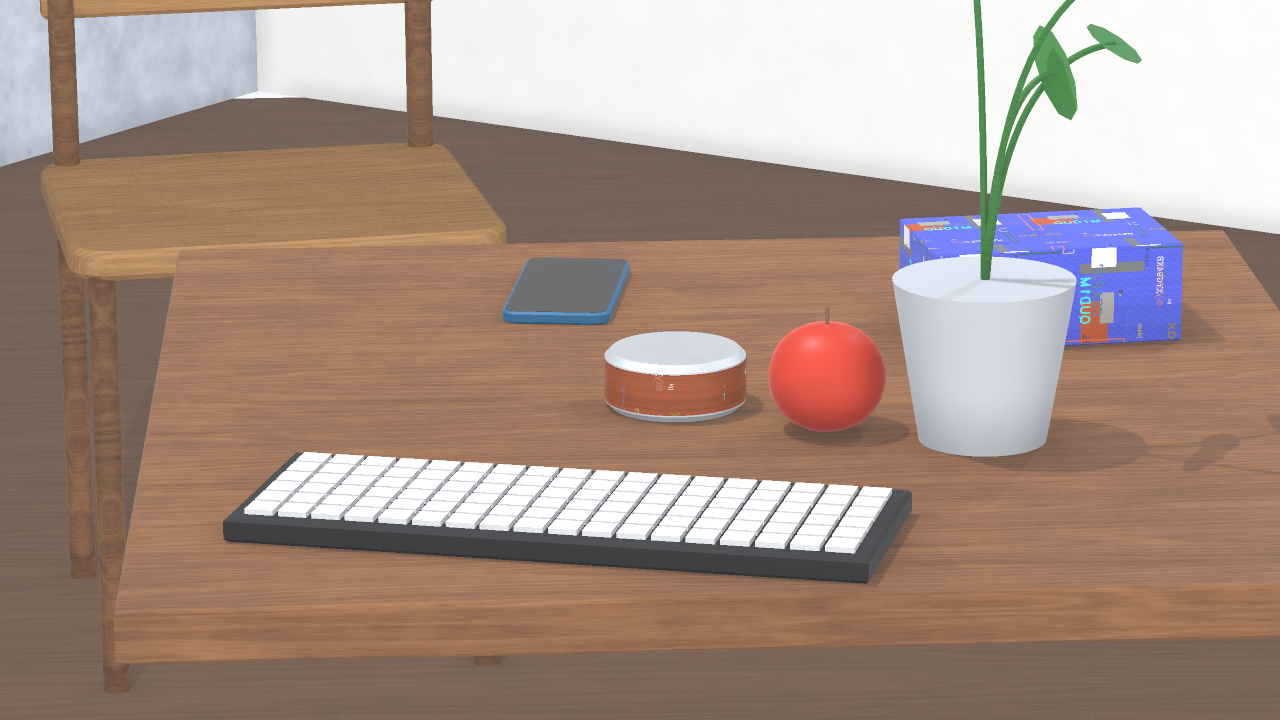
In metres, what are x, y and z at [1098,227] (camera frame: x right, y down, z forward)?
(0.290, -0.084, 3.005)

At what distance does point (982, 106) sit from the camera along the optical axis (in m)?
2.722

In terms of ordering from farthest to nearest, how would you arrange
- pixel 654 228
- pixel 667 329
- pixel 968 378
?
pixel 654 228 > pixel 667 329 > pixel 968 378

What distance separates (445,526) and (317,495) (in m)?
0.088

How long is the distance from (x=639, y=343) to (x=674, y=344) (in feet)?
0.070

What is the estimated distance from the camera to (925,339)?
2725 mm

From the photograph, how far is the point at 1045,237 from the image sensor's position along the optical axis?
298.1 centimetres

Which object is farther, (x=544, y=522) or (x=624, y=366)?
(x=624, y=366)

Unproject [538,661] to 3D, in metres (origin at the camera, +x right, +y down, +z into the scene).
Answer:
(-0.104, 0.310, 4.879)

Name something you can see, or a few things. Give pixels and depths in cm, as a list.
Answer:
- can (675,376): 280.1 cm

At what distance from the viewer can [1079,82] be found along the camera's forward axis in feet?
22.065

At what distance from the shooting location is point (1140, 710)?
4.723m

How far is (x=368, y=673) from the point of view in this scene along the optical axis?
4847 millimetres

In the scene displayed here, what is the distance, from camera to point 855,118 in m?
6.947

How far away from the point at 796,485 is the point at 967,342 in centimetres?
15.2

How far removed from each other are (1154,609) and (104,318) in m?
2.329

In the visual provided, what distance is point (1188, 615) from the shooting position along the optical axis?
2510 millimetres

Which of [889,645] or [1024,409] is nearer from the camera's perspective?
[889,645]
